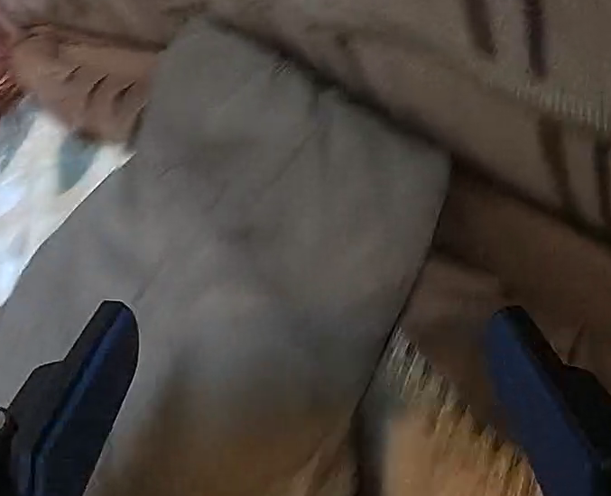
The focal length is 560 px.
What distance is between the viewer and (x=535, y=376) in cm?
9.1

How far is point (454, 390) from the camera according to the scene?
0.465 ft

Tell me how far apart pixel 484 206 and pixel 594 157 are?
0.045 meters

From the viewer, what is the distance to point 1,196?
29.8 centimetres

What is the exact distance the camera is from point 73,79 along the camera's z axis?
0.291 m

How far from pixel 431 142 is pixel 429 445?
0.082 metres

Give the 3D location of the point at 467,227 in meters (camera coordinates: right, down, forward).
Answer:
(0.046, -0.005, 0.154)

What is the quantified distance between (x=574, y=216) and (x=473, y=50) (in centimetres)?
5.2

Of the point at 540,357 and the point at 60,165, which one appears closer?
the point at 540,357

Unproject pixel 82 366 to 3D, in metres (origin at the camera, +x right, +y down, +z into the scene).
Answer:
(-0.040, 0.022, 0.093)

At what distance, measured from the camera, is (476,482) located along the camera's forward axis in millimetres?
128

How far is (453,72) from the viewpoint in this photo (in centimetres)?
11.8

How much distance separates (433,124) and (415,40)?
2.8cm

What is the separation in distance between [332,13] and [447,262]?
76mm

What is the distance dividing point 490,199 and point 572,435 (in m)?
0.083

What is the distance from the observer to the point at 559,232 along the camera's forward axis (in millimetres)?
132

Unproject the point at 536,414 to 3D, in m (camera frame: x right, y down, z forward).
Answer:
(0.040, 0.031, 0.090)

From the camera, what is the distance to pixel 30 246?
260mm

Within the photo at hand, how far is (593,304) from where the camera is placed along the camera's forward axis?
0.414 feet
